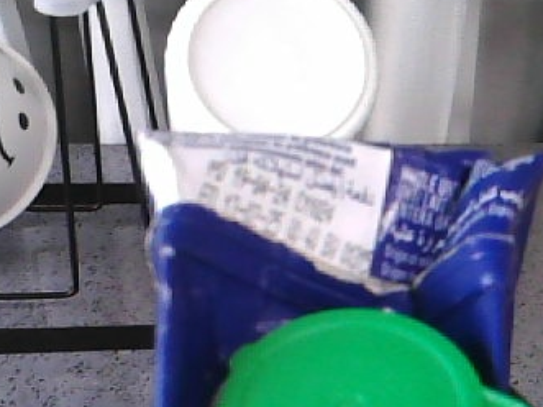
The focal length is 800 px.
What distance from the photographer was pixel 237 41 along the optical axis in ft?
0.939

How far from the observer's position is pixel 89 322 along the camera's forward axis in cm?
38.8

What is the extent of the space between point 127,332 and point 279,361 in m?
0.305

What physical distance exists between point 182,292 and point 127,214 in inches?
15.57

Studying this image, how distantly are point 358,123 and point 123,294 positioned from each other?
180 mm

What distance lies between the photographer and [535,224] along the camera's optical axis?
0.465 m

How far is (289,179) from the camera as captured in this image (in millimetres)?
96

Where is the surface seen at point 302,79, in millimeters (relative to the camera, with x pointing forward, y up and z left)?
(283, 43, -11)

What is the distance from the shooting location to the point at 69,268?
42.7 cm

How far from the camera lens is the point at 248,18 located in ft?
0.945

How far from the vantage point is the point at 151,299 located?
40.4 centimetres

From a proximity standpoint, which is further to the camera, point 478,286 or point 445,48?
point 445,48

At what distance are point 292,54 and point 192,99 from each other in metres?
0.039

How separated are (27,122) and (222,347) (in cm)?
25.7

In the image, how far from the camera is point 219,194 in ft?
0.308

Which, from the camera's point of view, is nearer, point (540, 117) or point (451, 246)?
point (451, 246)

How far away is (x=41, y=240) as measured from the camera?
0.450 metres

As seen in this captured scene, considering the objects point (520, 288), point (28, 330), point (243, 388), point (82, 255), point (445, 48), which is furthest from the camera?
point (445, 48)

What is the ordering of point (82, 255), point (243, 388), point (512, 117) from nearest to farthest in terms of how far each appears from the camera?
point (243, 388)
point (82, 255)
point (512, 117)

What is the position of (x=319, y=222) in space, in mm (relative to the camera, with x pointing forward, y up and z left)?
(96, -2, -6)

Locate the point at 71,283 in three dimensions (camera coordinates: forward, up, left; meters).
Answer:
(0.416, -0.040, 0.099)

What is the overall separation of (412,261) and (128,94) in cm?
41.8

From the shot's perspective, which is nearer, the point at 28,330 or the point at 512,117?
the point at 28,330
